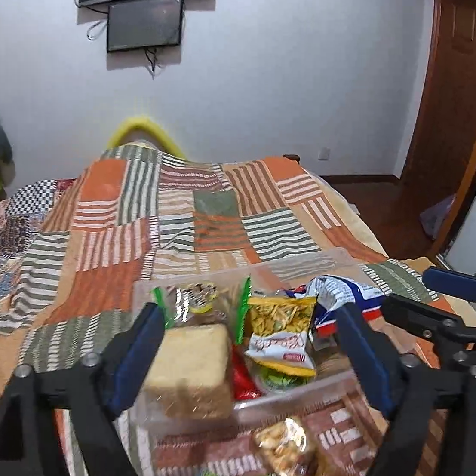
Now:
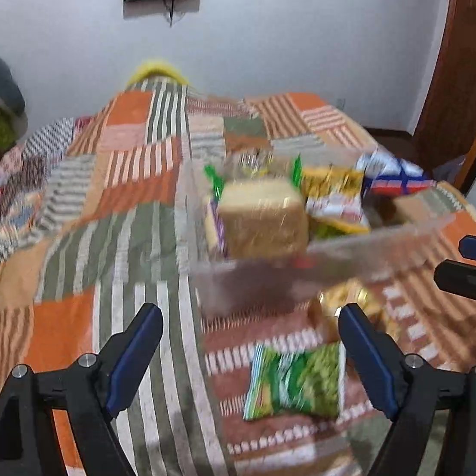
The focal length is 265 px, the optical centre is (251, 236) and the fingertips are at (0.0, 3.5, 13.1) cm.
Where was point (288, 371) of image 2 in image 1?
out of view
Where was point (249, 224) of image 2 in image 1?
[172, 399]
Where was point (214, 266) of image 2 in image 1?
[151, 418]
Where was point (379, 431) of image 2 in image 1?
out of view
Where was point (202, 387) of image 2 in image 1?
out of view
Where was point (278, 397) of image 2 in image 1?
out of view
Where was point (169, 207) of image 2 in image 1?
[129, 316]
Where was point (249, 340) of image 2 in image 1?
[194, 462]
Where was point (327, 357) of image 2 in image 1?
out of view
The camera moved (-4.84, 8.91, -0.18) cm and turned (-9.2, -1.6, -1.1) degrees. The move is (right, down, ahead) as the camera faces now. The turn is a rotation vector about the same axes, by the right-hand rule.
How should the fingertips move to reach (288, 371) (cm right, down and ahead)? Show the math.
Same point in image 1: out of view, so can't triangulate
Estimated depth ~ 17.0 cm
Right of the camera ~ 2.6 cm
Down from the camera ~ 9.6 cm
Offset = (right, down, depth) - fingertips = (2.6, 9.6, 17.0) - (0.0, 3.5, 13.1) = (2.6, 6.1, 3.9) cm
Between the fingers? no
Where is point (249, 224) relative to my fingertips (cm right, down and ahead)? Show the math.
Same point in image 1: (172, 399)
Lens distortion: too large to triangulate
Estimated depth ~ 16.4 cm
Right of the camera = (x - centre x) * depth / focal length = (249 - 251) * 16.4 / 265 = -0.1 cm
Down from the camera = (y - centre y) * depth / focal length = (224 - 236) * 16.4 / 265 = -0.7 cm
Offset = (right, down, depth) - fingertips = (-0.1, -0.7, 16.4) - (0.0, 3.5, 13.1) = (-0.1, -4.2, 3.3) cm
Between the fingers? no
